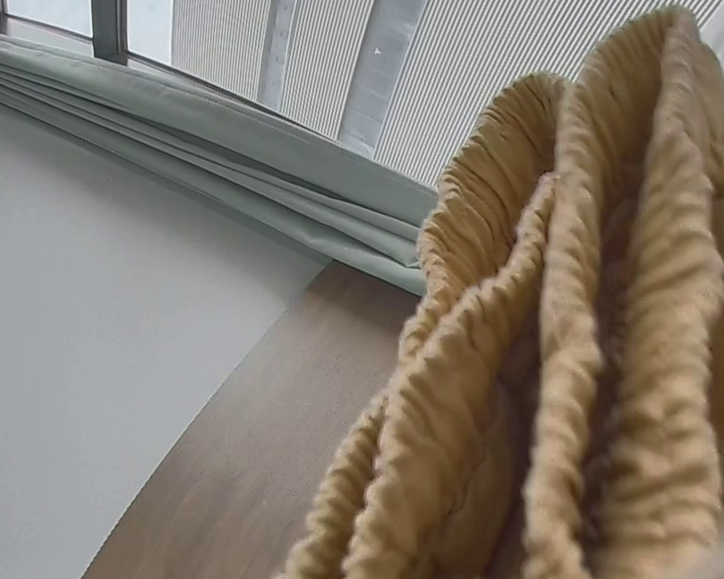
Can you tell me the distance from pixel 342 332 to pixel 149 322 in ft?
1.701

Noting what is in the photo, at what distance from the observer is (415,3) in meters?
1.020

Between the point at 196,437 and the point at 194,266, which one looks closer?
the point at 196,437

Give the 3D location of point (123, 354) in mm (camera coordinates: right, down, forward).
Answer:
(-615, 138, 1163)

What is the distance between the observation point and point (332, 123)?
4.253 feet

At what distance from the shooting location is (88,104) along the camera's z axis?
1.515 m

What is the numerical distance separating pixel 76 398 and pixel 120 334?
20.7 centimetres

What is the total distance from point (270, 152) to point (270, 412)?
0.686 metres

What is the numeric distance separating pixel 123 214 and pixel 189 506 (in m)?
1.009

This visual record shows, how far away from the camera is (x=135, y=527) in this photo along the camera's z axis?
84.8 cm

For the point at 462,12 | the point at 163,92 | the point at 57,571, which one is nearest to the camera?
the point at 57,571

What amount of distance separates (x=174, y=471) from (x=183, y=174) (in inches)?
35.46

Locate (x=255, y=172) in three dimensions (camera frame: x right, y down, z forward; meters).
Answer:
(-0.296, -0.328, 1.335)

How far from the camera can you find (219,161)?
1.370m

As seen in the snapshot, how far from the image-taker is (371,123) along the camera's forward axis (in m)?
1.237

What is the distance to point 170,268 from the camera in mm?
1375

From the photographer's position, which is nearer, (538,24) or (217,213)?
(538,24)

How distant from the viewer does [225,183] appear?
1.411 metres

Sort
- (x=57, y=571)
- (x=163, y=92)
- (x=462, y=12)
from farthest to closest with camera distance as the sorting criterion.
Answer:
1. (x=163, y=92)
2. (x=462, y=12)
3. (x=57, y=571)

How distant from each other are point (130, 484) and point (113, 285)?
1.992 ft

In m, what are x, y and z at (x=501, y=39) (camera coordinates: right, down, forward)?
(0.273, -0.553, 0.965)

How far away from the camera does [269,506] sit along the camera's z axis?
0.910m

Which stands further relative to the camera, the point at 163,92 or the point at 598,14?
the point at 163,92
